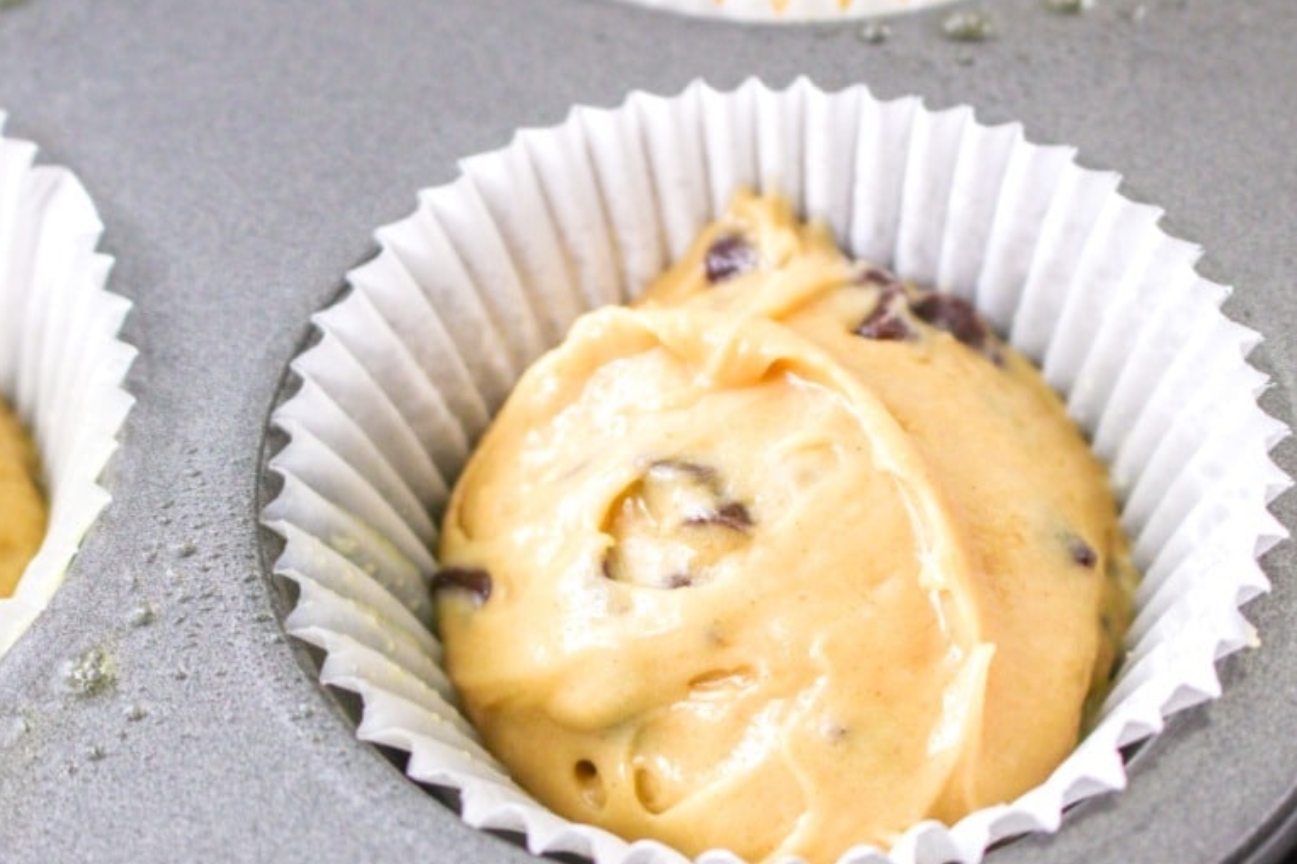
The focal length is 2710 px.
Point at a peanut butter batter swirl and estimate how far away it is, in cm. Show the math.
Position in the image: (779, 560)
Endpoints: (439, 580), (1122, 540)
Size in the image = √((1122 − 439)² + (580 − 540)²) = 684 px
Actual size ≈ 4.6 cm
Depth = focal length × actual size ÷ size in the image = 2710 × 4.6 ÷ 684 = 18.2 cm
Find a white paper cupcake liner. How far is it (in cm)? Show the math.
Position in the image: (619, 242)
Endpoints: (277, 422), (1265, 380)
Size in the image = √((1265 − 277)² + (422 − 380)²) = 989 px
Actual size ≈ 7.2 cm
Depth = focal length × actual size ÷ size in the image = 2710 × 7.2 ÷ 989 = 19.7 cm
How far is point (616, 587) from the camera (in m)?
0.18
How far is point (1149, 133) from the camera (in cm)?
19.9
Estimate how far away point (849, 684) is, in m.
0.18
